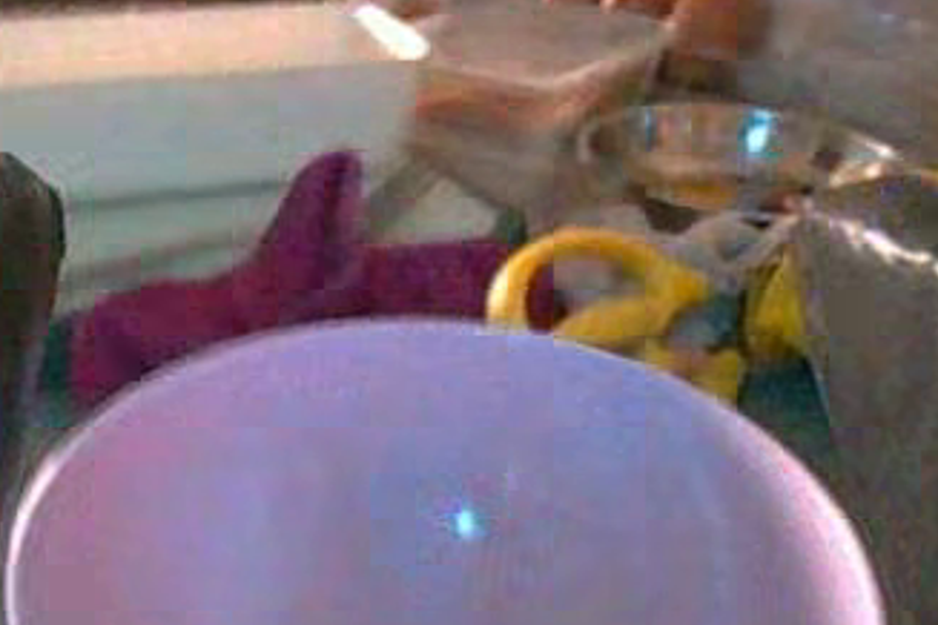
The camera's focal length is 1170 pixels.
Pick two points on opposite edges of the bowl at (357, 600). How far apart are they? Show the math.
Actual size ≈ 13.0 cm
Endpoints: (6, 596), (878, 607)
Size in pixels = √((878 - 6)² + (607 - 596)²) = 872 px
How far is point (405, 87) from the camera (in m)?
0.45
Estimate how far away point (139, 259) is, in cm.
37.5
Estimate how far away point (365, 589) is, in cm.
22.3
